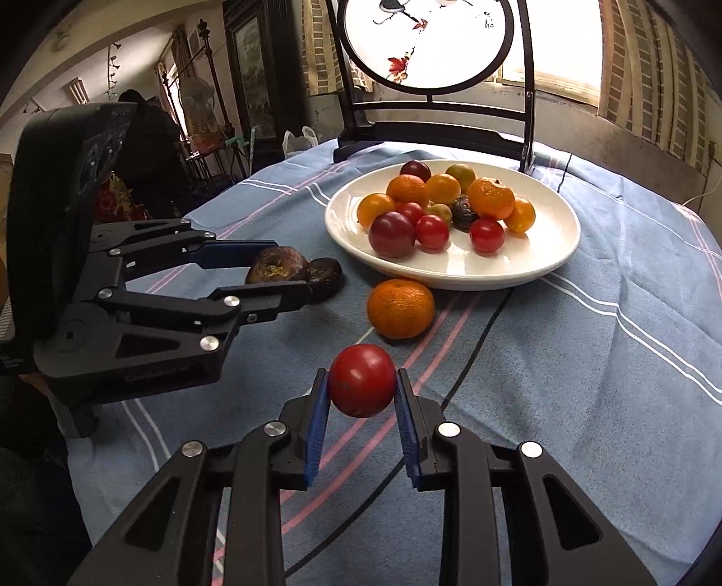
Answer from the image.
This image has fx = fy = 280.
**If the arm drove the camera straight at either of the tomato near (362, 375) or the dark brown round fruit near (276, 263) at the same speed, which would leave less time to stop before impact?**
the tomato

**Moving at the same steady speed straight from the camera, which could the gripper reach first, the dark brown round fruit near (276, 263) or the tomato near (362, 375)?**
the tomato

